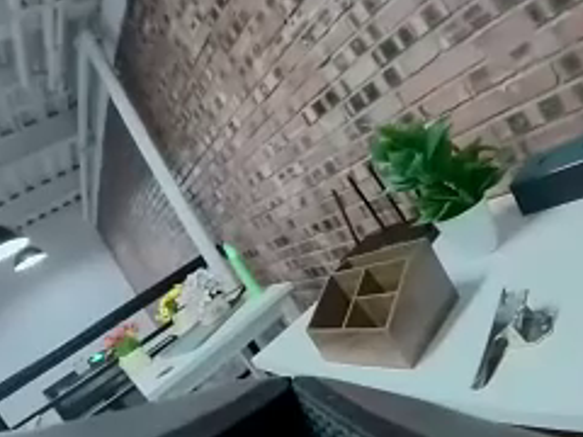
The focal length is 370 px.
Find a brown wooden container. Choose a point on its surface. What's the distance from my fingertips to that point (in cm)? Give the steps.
Where the fingertips would meet: pixel (275, 374), depth ≈ 10.7 cm
Brown wooden container: pixel (387, 304), depth ≈ 50.0 cm
Forward = object depth − fingertip depth = 50.0 − 10.7 = 39.3 cm
Right of the fingertips ≈ 13.3 cm
Down from the fingertips ≈ 9.2 cm
Total distance = √(forward² + right² + down²) = √(39.3² + 13.3² + 9.2²) = 42.5 cm
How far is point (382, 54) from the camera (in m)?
0.878
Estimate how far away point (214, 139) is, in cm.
166.3
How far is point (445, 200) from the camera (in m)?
0.599
